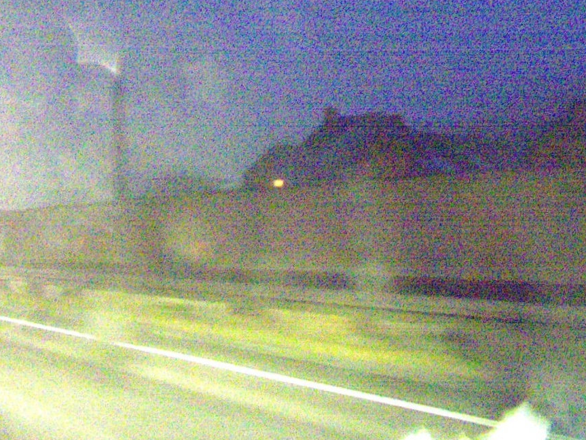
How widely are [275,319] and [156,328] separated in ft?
6.84

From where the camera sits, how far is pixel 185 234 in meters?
12.9

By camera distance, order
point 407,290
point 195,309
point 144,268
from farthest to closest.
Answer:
point 144,268
point 195,309
point 407,290

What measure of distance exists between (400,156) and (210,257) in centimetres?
4688

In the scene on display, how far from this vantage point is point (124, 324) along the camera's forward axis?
12105 millimetres

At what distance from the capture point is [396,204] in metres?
8.72

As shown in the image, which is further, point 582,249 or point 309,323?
point 309,323

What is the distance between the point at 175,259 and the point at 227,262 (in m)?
1.71

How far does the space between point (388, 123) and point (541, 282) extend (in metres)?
50.6

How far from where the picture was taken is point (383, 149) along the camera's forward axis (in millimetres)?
56148

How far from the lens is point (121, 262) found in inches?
586

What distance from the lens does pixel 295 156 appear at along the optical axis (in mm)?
61116

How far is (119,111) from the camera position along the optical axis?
2689 cm

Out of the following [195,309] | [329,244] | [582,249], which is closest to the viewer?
[582,249]

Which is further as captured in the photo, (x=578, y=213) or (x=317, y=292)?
(x=317, y=292)

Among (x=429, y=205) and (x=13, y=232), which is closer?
(x=429, y=205)

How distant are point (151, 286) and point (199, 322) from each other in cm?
140

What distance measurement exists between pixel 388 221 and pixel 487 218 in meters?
1.61

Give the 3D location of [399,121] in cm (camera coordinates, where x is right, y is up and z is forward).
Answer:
(1083, 970, 6768)

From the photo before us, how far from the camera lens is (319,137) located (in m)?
61.0

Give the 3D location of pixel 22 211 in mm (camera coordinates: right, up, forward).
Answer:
(-6915, 226, 19135)

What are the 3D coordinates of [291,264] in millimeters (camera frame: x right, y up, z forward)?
(4, -658, 10499)

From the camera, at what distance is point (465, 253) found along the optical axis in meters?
7.92
